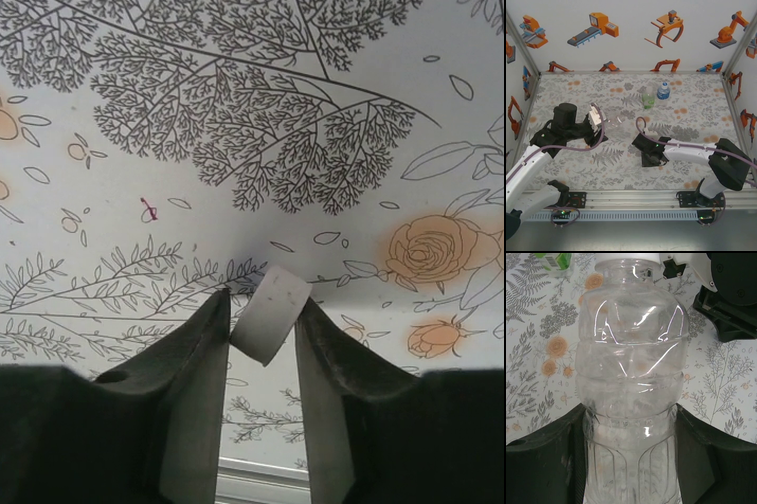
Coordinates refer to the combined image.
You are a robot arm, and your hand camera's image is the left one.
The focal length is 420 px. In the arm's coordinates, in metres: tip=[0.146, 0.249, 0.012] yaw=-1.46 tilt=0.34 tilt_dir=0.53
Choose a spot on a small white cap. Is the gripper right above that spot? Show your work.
Small white cap: at (273, 292)
Going straight down, the gripper lands at: (262, 301)
Offset right in the image ≈ 0.006 m
Offset up in the image ≈ 0.014 m
Image right, in the arm's axes = (cos(yaw), sin(yaw)) = (cos(-1.46), sin(-1.46)) = (0.111, -0.994)
Image up, in the arm's axes = (-sin(yaw), cos(yaw)) = (0.994, 0.111)
Move = offset right * image right + offset up * image up = 0.006 * (0.111, -0.994) + 0.014 * (0.994, 0.111) = (0.015, -0.004) m
Target = tip + move = (0.146, 0.249) + (0.015, -0.004) = (0.161, 0.245) m
Distance to move = sqrt(0.015^2 + (-0.004)^2) = 0.016 m
Lined up (within 0.02 m)? 0.016 < 0.02, so yes
